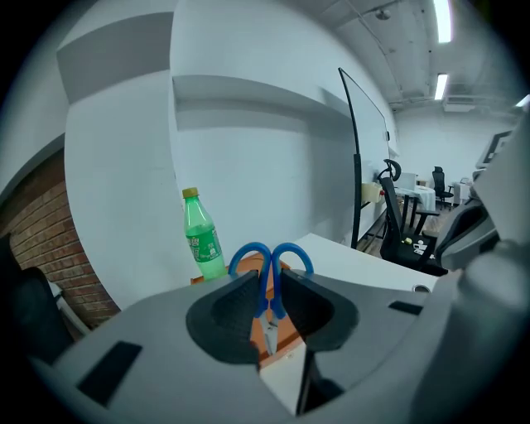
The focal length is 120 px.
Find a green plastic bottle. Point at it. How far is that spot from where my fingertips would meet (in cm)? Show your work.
Where the fingertips would meet: at (275, 267), depth ≈ 11.0 cm
Green plastic bottle: at (199, 228), depth ≈ 21.7 cm
Ahead = object depth − fingertip depth = 21.7 − 11.0 = 10.7 cm
Right of the fingertips ≈ -13.3 cm
Down from the fingertips ≈ -1.8 cm
Straight-line distance = √(ahead² + right² + down²) = √(10.7² + (-13.3)² + (-1.8)²) = 17.2 cm
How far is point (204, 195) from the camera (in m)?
0.504
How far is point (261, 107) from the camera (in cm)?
55.1
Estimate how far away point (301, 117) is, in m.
0.688
